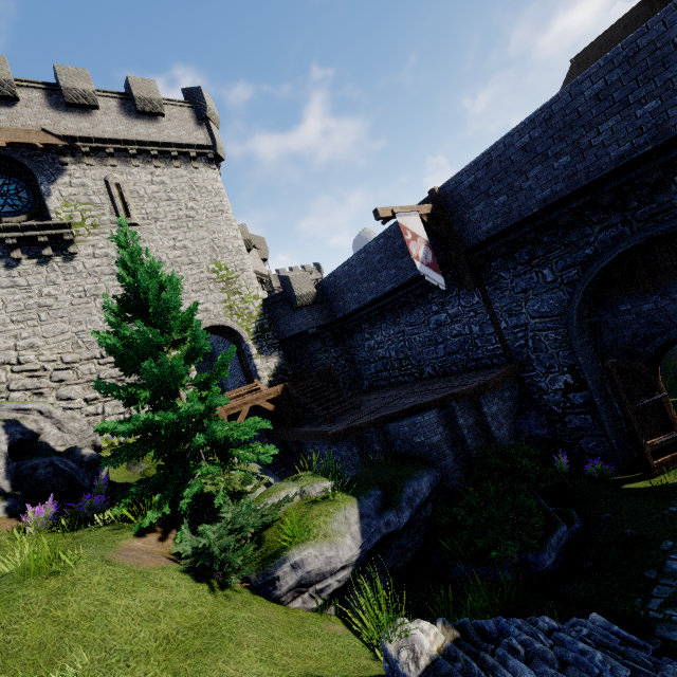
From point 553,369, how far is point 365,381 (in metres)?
10.4

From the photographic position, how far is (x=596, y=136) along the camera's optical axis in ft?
28.6

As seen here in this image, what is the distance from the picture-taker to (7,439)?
8.80 m

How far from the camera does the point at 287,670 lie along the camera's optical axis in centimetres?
446

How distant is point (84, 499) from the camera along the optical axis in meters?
8.19

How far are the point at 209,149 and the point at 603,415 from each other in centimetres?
2244

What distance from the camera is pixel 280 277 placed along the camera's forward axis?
19297 millimetres

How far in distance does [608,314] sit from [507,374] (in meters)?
3.52

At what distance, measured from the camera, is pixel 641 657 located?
447cm

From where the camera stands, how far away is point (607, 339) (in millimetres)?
10859

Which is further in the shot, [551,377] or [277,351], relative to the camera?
[277,351]

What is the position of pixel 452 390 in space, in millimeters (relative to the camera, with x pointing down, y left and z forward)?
(1734, -3766, 11211)

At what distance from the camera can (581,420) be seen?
11.2 m

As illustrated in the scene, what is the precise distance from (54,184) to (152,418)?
14601mm

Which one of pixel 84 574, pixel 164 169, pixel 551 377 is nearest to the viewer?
pixel 84 574

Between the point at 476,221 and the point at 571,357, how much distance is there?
5469 mm

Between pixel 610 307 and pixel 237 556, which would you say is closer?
pixel 237 556

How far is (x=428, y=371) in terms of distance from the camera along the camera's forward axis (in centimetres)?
1589

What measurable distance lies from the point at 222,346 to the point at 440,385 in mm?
14977

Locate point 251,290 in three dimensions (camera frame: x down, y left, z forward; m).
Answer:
(-2.73, 4.94, 19.17)

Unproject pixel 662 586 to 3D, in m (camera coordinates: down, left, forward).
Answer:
(4.47, -5.84, 6.10)

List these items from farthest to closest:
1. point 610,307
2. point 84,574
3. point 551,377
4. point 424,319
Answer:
point 424,319 > point 551,377 > point 610,307 > point 84,574
